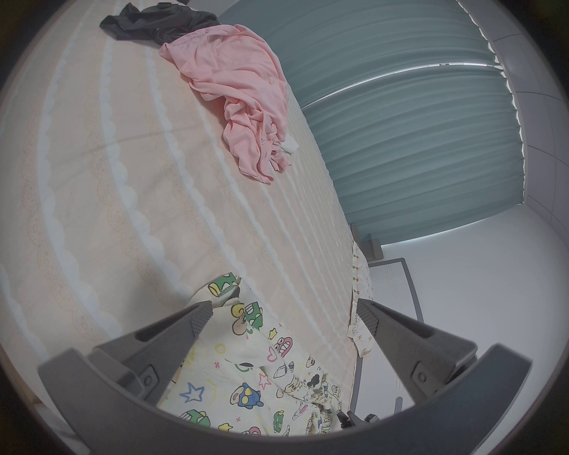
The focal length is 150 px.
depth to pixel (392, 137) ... 102.8 centimeters
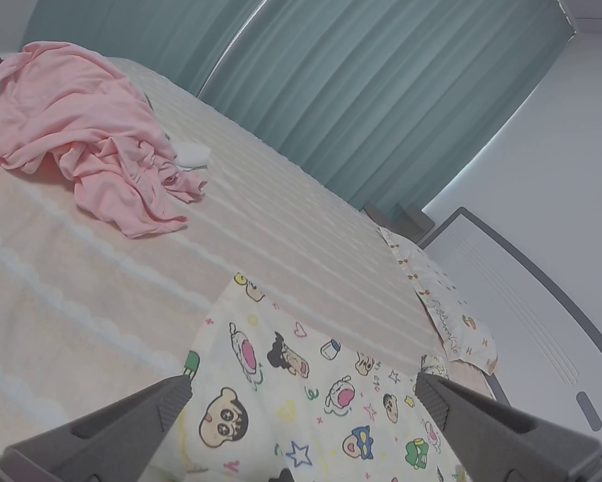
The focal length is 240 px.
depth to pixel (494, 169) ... 126.9 centimeters
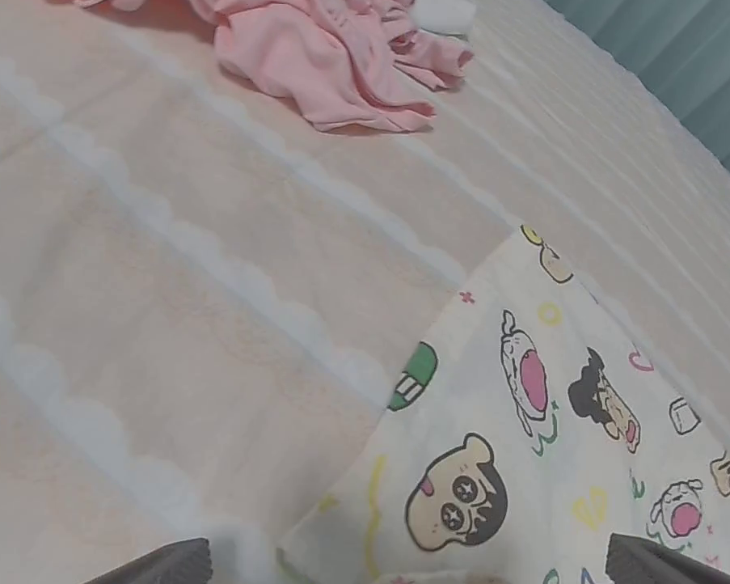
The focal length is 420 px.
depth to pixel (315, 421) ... 14.5 centimeters
